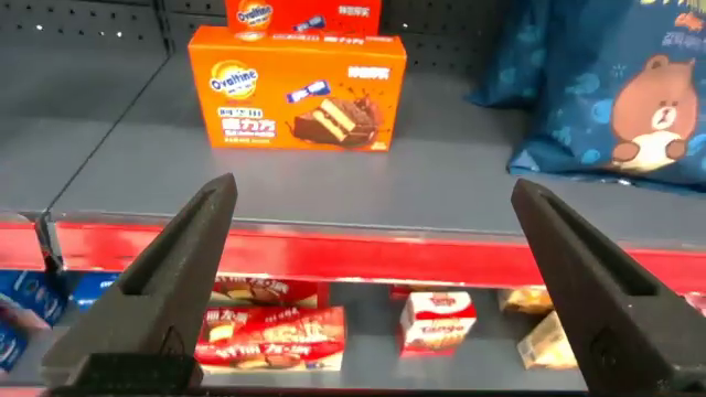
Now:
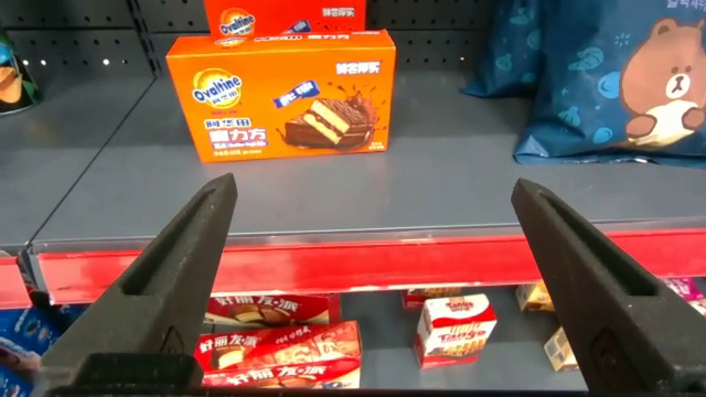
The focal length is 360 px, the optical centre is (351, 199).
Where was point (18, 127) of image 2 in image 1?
[34, 95]
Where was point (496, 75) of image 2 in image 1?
[499, 87]
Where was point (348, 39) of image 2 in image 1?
[361, 44]
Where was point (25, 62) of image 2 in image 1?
[38, 27]
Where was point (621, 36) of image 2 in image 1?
[618, 67]
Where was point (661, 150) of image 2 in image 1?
[643, 175]
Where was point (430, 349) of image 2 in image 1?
[411, 339]
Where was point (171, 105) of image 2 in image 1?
[184, 86]
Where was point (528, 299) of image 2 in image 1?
[508, 300]
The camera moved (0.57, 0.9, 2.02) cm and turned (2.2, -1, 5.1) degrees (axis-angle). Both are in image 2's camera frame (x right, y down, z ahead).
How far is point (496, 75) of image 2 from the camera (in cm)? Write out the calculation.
Match in image 1: (499, 87)
Lens distortion: small
Without the rotation = (499, 87) rotated by (-2.2, 1, -5.1) degrees = (495, 88)
Shift in y = 88 - 75 = 13 px
Pixels from centre = 88 - 199 = -111 px
Depth = (focal length × move down - pixels from centre × move ahead) / shift = (360 × 0.9 - (-111) × 2.02) / 13 = (324 - (-224.22)) / 13 = 548.22 / 13 = 42.2 cm
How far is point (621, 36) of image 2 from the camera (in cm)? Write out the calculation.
Match in image 1: (618, 67)
Lens distortion: small
Without the rotation = (618, 67) rotated by (-2.2, 1, -5.1) degrees = (612, 58)
Shift in y = 58 - 36 = 22 px
Pixels from centre = 58 - 199 = -141 px
Depth = (focal length × move down - pixels from centre × move ahead) / shift = (360 × 0.9 - (-141) × 2.02) / 22 = (324 - (-284.82)) / 22 = 608.82 / 22 = 27.7 cm
